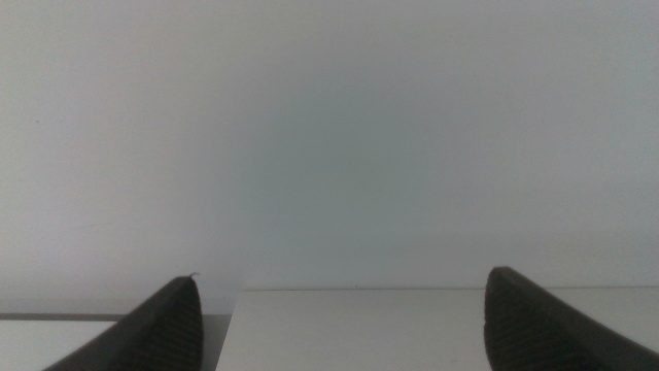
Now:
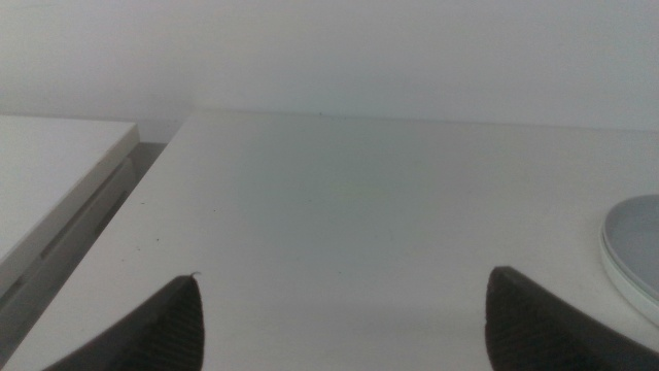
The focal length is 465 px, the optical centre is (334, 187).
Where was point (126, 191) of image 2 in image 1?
out of view
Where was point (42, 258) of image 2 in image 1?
out of view
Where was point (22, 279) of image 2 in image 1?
out of view
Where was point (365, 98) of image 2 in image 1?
[407, 275]
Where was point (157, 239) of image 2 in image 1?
out of view
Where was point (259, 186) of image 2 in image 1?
out of view
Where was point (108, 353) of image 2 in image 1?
on the gripper
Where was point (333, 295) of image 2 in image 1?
out of view
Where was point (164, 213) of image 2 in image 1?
out of view
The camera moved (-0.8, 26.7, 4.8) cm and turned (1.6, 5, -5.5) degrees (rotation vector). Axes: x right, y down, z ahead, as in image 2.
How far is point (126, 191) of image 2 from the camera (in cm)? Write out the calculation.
In image 1: out of view, so can't triangulate
Depth ≈ 55.2 cm
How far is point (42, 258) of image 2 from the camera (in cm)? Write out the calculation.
In image 1: out of view, so can't triangulate
Depth ≈ 40.7 cm
